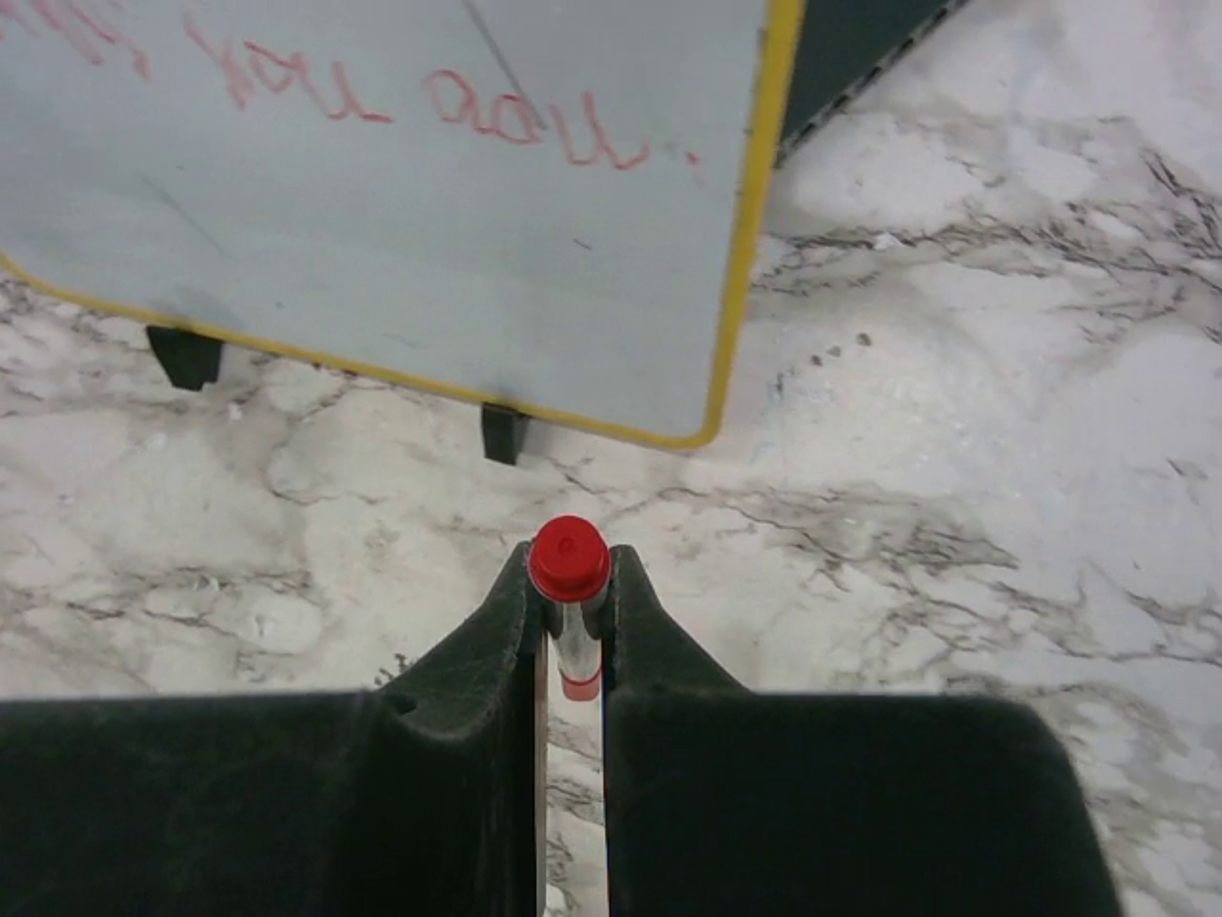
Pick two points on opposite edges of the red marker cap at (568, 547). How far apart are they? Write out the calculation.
Real size ≈ 1.3 cm
Opposite edges: (568, 516), (568, 602)
Size in pixels = 602 - 516 = 86 px
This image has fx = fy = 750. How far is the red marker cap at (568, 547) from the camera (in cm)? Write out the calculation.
Distance = focal length * real size / size in pixels = 750 * 1.3 / 86 = 11.3 cm
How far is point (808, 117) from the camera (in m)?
0.260
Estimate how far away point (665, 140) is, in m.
0.159
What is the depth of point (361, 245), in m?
0.222
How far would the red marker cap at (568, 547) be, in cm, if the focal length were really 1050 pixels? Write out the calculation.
Distance = focal length * real size / size in pixels = 1050 * 1.3 / 86 = 15.9 cm
